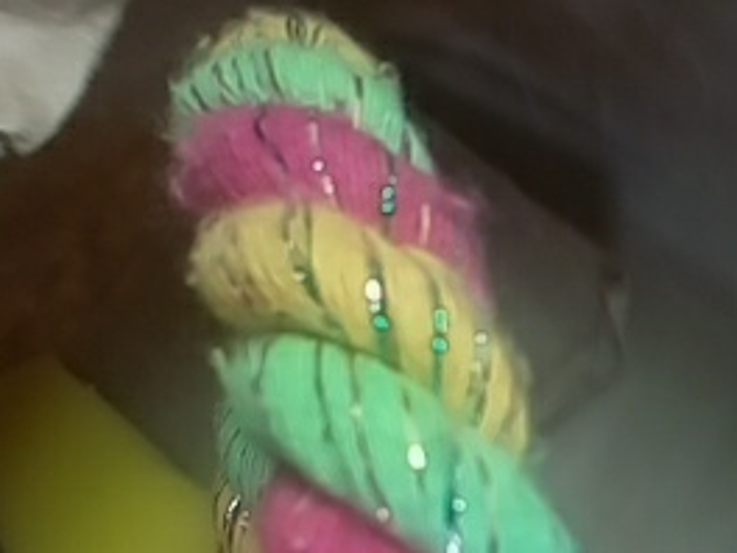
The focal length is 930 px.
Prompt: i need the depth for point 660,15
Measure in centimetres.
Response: 17 cm.

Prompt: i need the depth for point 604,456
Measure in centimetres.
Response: 21 cm.

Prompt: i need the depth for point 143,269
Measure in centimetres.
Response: 22 cm.

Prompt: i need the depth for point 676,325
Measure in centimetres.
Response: 21 cm.

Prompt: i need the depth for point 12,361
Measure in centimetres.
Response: 20 cm.

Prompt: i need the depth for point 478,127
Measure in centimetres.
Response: 22 cm.

